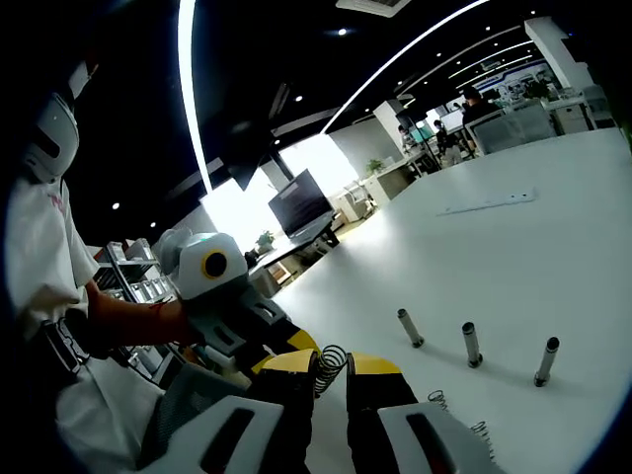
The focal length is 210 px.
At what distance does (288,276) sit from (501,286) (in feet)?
12.806

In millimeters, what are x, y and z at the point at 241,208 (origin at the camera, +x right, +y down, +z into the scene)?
(-1699, -870, 3917)

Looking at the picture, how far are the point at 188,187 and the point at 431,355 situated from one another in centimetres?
429.7

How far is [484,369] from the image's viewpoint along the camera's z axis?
0.437ft

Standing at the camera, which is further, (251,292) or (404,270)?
(404,270)

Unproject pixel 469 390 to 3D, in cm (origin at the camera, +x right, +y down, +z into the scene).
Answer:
(13.2, 12.7, 12.7)

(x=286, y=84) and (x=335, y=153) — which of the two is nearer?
(x=286, y=84)

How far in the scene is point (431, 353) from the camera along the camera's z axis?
19.8 centimetres

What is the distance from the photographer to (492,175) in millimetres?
483

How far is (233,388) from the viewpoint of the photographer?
0.840ft

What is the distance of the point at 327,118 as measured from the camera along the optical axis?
439.6 cm

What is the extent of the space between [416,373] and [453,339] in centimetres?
5.8

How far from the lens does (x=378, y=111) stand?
467.5cm

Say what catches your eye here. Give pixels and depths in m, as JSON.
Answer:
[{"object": "pins", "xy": [471, 344], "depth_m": 0.139}]

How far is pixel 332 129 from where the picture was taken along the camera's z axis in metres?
4.735

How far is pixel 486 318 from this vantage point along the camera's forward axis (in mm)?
180

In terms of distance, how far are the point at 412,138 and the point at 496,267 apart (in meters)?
4.251

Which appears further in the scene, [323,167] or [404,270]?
[323,167]
